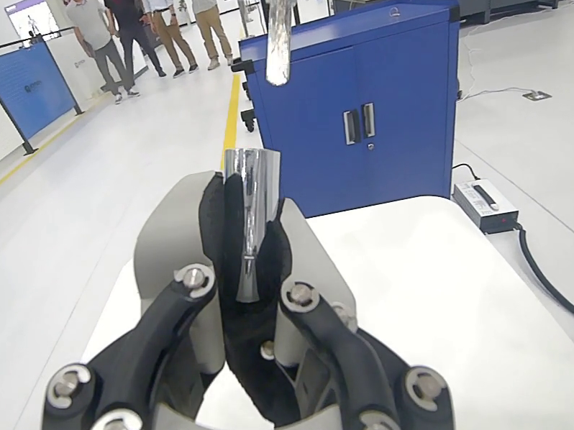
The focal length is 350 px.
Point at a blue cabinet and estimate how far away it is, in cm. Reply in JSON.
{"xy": [357, 97], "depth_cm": 102.2}
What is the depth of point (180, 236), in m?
0.094
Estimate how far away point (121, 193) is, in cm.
235.1
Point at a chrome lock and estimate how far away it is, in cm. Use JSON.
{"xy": [249, 226], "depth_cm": 11.4}
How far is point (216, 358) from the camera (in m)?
0.094
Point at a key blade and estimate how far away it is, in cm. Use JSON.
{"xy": [278, 39], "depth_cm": 11.2}
